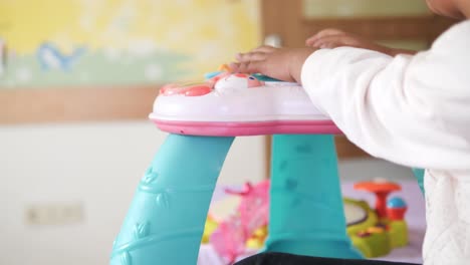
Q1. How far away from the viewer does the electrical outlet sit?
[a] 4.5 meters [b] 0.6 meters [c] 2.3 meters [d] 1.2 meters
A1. c

